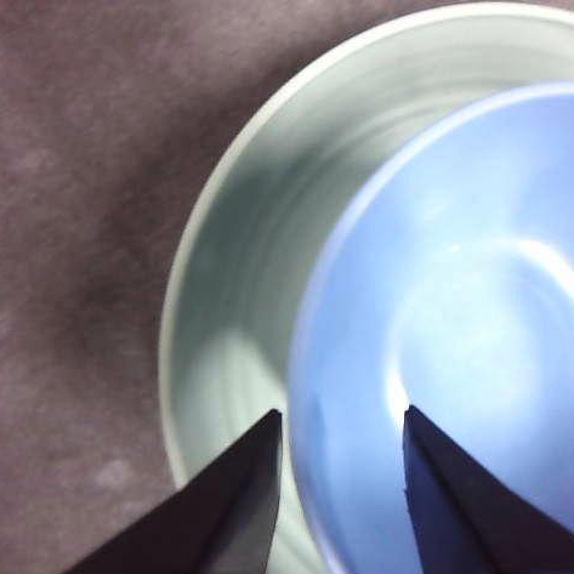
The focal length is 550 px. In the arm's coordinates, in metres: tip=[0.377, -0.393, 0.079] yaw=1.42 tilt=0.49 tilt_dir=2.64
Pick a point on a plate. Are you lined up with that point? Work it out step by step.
Plate: pixel (240, 279)
Spot straight below the gripper: (337, 415)
Gap right in the image ≈ -0.025 m
Gap up in the image ≈ 0.036 m
Image right, in the arm's axes = (cos(yaw), sin(yaw)) = (cos(1.42), sin(1.42)) = (0.150, 0.989)
Image up, in the arm's axes = (-sin(yaw), cos(yaw)) = (-0.989, 0.150)
Move = gap right × image right + gap up × image up = -0.025 × (0.150, 0.989) + 0.036 × (-0.989, 0.150) = (-0.039, -0.019) m
New position = tip + move = (0.377, -0.393) + (-0.039, -0.019) = (0.338, -0.412) m
Distance to move = √((-0.039)² + (-0.019)²) = 0.043 m
Lined up (within 0.02 m)? 0.043 ≥ 0.02, so no
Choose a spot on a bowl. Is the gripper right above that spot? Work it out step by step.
Bowl: pixel (518, 305)
Spot straight below the gripper: (337, 415)
Gap right in the image ≈ 0.060 m
Gap up in the image ≈ 0.030 m
Image right, in the arm's axes = (cos(yaw), sin(yaw)) = (cos(1.42), sin(1.42)) = (0.150, 0.989)
Image up, in the arm's axes = (-sin(yaw), cos(yaw)) = (-0.989, 0.150)
Move = gap right × image right + gap up × image up = 0.060 × (0.150, 0.989) + 0.030 × (-0.989, 0.150) = (-0.021, 0.064) m
New position = tip + move = (0.377, -0.393) + (-0.021, 0.064) = (0.356, -0.329) m
Distance to move = √((-0.021)² + 0.064²) = 0.067 m
Lined up (within 0.02 m)? 0.067 ≥ 0.02, so no
